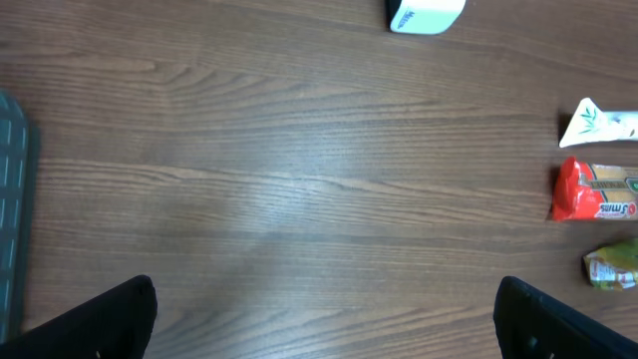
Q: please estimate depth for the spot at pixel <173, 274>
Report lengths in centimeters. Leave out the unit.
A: 36.2
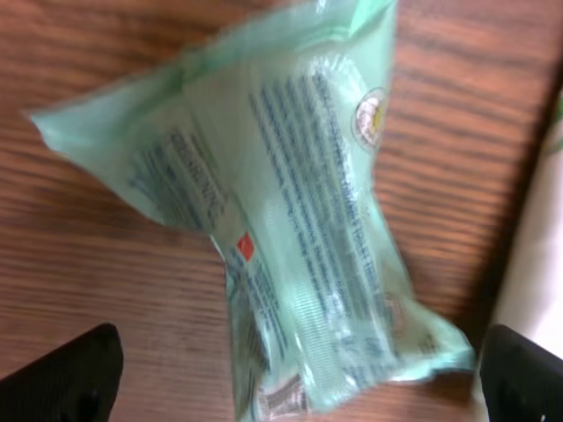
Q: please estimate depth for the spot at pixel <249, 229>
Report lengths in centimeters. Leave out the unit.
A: 9.0
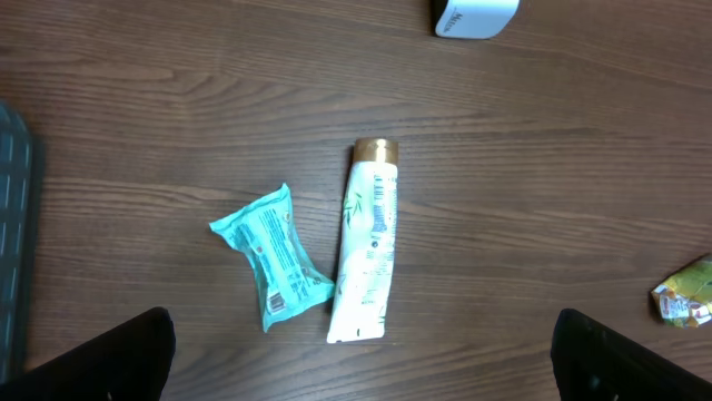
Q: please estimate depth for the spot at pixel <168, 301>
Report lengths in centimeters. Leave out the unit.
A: 35.8
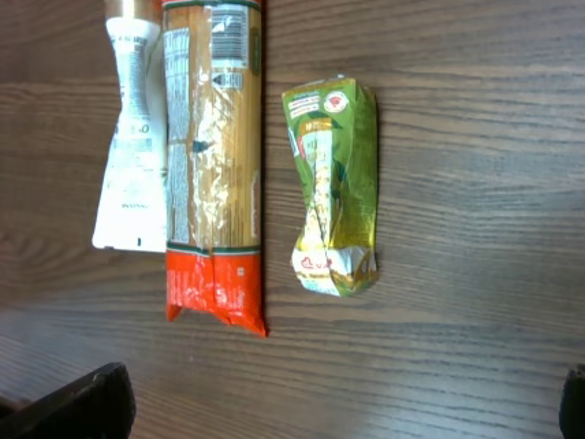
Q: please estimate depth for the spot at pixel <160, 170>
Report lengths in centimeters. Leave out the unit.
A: 37.4
